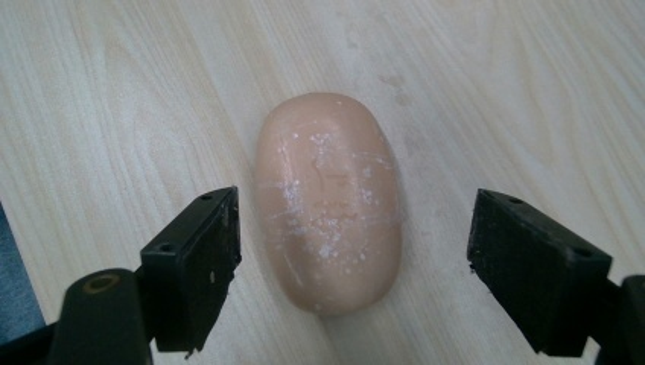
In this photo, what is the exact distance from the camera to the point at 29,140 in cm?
15.1

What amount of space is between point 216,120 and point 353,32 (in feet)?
0.27

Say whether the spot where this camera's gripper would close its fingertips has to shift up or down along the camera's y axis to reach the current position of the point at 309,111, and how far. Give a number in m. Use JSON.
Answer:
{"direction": "up", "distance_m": 0.036}

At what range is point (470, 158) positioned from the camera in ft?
0.53

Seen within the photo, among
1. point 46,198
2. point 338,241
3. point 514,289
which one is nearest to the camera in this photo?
point 514,289

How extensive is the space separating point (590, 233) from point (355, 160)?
0.418ft

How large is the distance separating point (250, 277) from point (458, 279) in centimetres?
9.7

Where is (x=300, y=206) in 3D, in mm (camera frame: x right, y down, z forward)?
(-8, 9, 128)

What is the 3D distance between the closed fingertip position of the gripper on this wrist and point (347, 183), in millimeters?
19

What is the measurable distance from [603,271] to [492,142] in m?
0.11

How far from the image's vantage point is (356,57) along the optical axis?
0.17 metres

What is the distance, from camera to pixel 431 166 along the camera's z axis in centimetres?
16.0

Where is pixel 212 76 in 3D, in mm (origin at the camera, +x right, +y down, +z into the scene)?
(-53, -51, 159)

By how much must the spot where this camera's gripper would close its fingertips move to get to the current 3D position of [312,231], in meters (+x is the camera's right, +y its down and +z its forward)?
(-0.012, 0.012, 0.014)

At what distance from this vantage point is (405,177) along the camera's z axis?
0.16 meters

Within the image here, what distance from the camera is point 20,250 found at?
145mm

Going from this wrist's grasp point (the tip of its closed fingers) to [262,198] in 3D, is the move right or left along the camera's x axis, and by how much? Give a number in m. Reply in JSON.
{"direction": "left", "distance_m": 0.033}

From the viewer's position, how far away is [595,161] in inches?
6.53

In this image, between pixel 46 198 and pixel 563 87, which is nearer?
pixel 46 198

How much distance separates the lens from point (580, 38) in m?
0.17

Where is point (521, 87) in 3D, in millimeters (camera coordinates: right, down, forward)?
(102, -49, 168)

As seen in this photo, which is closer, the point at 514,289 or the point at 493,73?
the point at 514,289

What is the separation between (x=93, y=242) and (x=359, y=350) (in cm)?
12.9

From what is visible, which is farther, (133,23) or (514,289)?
(133,23)

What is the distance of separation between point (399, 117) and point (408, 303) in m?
0.09

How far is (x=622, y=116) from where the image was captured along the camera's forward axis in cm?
16.9

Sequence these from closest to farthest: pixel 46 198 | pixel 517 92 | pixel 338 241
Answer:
pixel 338 241 < pixel 46 198 < pixel 517 92
